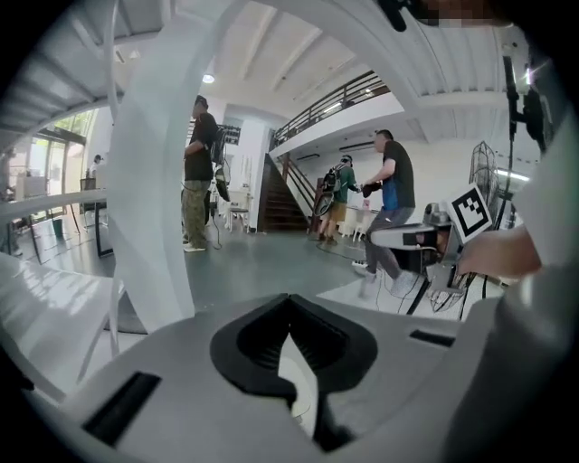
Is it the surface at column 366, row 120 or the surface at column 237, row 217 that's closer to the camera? When the surface at column 366, row 120 and the surface at column 237, row 217 are compared by distance to the camera, the closer is the surface at column 366, row 120.
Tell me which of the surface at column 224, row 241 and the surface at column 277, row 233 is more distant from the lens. Of the surface at column 224, row 241 and the surface at column 277, row 233, the camera is farther from the surface at column 277, row 233.
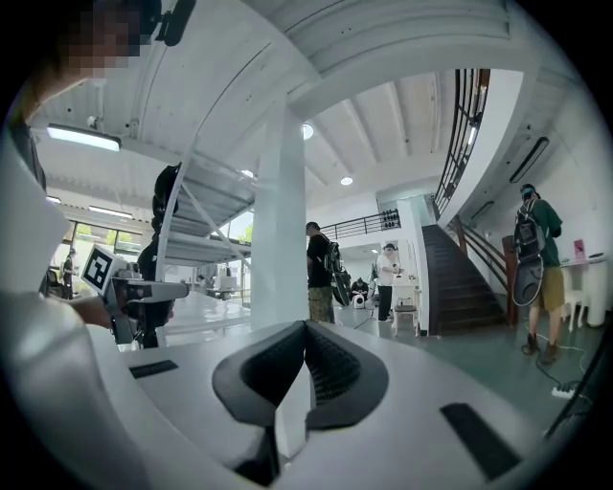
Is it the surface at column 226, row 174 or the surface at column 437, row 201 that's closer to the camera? When the surface at column 226, row 174 and the surface at column 437, row 201 are compared by distance to the camera, the closer is the surface at column 226, row 174.
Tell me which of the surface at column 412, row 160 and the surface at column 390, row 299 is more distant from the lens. Of the surface at column 412, row 160 and the surface at column 390, row 299, the camera is farther from the surface at column 412, row 160.
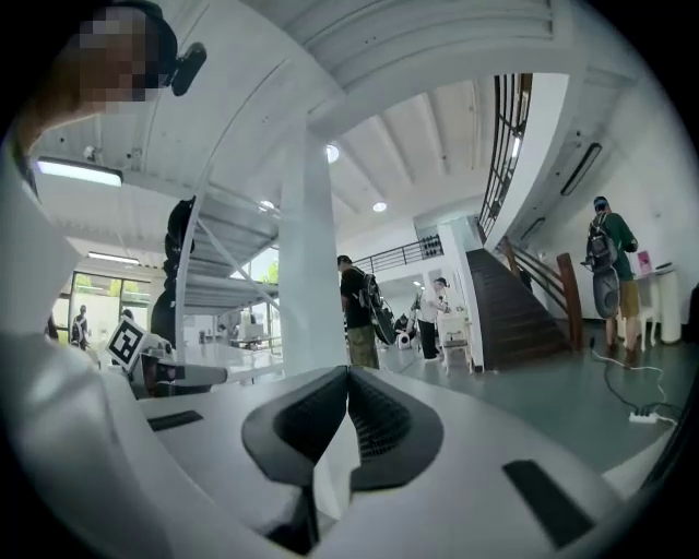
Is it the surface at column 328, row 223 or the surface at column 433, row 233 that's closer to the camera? When the surface at column 328, row 223 and the surface at column 433, row 233 are compared by distance to the camera, the closer is the surface at column 328, row 223.
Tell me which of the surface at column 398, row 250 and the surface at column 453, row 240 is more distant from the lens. Of the surface at column 398, row 250 and the surface at column 453, row 240, the camera is farther from the surface at column 398, row 250.
